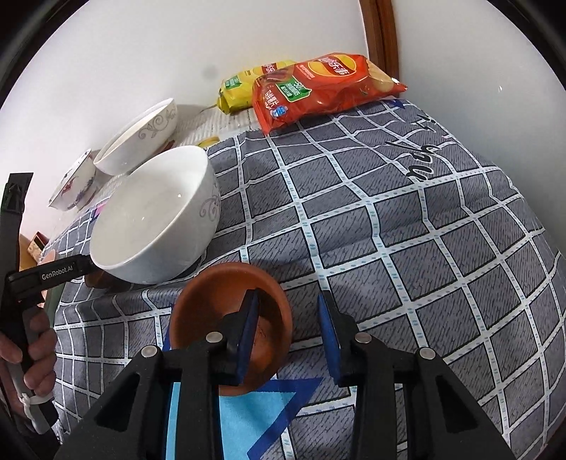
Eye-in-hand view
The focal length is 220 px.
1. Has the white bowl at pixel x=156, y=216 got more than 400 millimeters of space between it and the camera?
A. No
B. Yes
A.
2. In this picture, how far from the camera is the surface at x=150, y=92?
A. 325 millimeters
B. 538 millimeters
A.
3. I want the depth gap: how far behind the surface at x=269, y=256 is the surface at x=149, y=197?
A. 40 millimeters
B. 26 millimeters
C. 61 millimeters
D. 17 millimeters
A.
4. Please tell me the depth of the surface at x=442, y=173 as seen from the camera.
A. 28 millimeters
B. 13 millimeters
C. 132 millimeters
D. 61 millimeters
C.
